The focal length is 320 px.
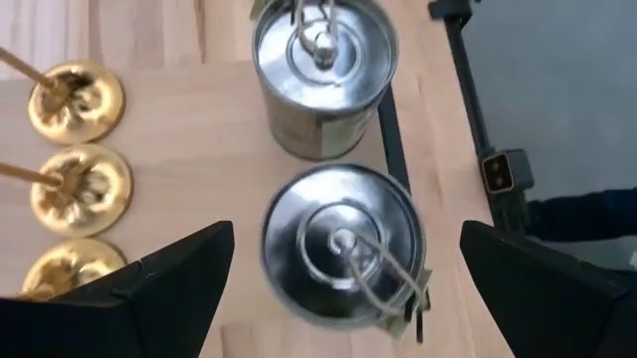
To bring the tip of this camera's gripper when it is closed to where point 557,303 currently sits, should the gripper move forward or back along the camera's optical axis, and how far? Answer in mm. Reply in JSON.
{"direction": "back", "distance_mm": 41}

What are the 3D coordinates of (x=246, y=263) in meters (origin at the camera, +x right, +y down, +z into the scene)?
(-0.053, 0.057, 0.227)

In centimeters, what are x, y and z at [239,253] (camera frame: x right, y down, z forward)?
(-5.8, 5.0, 22.9)

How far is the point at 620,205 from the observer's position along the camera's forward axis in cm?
89.0

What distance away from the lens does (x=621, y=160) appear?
126.3 cm

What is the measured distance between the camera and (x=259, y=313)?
0.221 metres

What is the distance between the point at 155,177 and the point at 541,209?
1.333 meters

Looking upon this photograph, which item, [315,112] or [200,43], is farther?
[200,43]

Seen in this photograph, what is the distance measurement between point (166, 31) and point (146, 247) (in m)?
0.321

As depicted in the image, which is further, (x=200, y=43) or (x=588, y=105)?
(x=588, y=105)

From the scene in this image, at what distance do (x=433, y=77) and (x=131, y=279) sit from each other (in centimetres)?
44.9

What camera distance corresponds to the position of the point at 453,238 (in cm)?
39.3

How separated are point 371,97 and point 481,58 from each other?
53.60 inches

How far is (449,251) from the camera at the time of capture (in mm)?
389

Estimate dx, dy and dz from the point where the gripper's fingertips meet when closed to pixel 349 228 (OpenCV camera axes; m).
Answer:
(0.003, 0.002, 0.036)

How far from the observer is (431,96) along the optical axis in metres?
0.431

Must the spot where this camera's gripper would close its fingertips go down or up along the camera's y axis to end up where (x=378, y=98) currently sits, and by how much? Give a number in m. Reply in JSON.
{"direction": "up", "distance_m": 0.064}

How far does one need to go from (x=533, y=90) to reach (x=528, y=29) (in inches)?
10.87

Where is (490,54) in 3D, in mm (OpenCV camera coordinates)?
(685, -519, 1294)

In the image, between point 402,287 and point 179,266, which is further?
point 402,287

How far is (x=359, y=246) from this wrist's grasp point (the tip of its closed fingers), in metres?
0.040

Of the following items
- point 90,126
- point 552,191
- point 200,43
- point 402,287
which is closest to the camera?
point 402,287

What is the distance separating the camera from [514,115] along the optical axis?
1.263 m

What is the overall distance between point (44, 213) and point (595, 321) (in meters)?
0.284

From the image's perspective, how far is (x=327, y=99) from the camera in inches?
6.42

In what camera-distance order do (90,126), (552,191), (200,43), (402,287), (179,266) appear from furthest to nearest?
(552,191), (200,43), (90,126), (402,287), (179,266)

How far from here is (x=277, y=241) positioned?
5.72 inches
